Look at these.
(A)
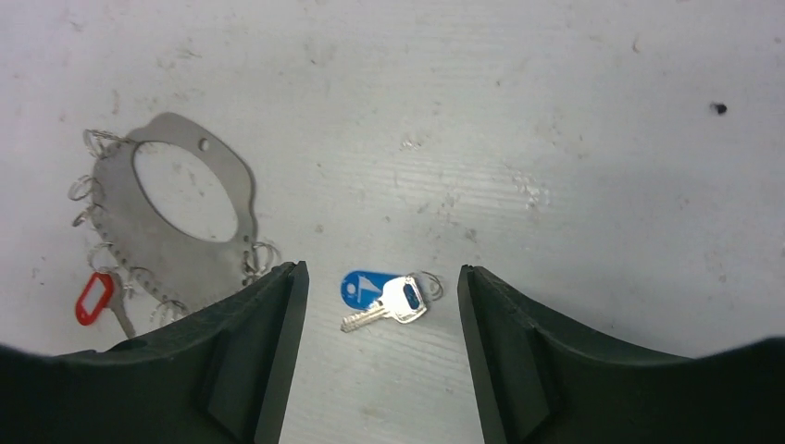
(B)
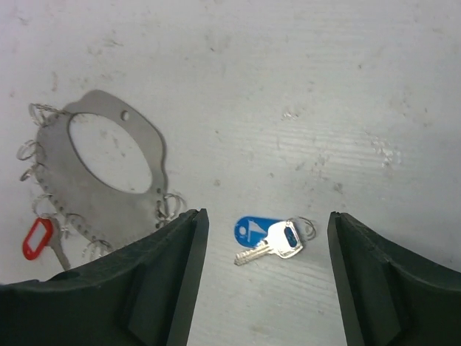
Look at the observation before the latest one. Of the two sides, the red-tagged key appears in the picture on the left.
